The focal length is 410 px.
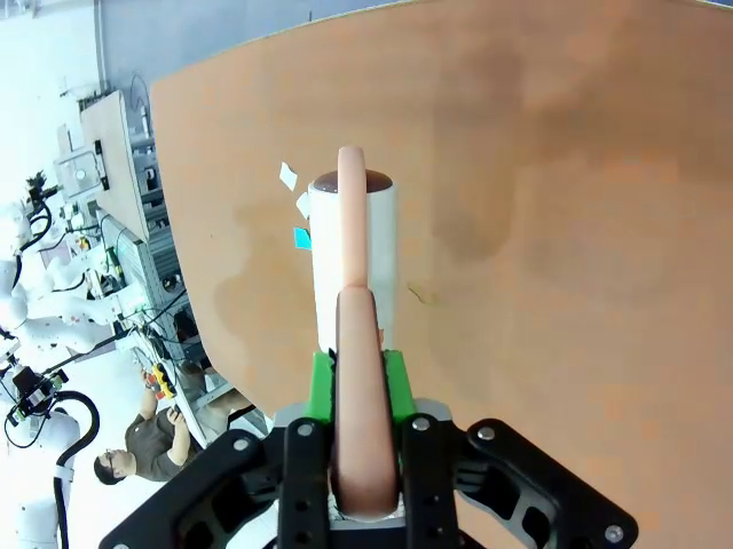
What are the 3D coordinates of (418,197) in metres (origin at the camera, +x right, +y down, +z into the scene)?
(0.037, -0.062, 0.297)

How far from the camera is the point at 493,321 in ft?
0.950

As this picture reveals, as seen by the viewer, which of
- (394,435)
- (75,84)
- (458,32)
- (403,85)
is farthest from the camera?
(75,84)

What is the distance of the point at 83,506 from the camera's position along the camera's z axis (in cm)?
245.6

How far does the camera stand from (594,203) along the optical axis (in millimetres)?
207

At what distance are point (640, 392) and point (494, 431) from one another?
0.185 m

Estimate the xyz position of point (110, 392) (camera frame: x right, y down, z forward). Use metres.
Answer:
(-2.674, 1.157, 3.643)

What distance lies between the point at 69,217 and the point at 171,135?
340.7 cm

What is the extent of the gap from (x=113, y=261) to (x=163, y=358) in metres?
0.670

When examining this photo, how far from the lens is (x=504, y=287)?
27.3 centimetres

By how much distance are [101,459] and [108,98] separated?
6.843 feet

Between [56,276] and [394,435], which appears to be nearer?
[394,435]

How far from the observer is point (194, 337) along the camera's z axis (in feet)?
6.009

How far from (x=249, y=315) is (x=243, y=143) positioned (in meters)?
0.256

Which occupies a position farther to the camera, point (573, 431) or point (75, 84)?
point (75, 84)

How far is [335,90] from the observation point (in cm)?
31.3

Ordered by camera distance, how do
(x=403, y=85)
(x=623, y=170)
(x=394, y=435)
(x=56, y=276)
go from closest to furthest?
(x=394, y=435), (x=623, y=170), (x=403, y=85), (x=56, y=276)

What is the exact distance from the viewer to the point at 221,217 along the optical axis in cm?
53.7

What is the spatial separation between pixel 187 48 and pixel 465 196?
3015 mm

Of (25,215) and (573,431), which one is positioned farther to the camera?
(25,215)

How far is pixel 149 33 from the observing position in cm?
284.4

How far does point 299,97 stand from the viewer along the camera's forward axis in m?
0.345

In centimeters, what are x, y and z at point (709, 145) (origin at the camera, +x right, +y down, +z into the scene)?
(17.1, -6.8, 14.8)
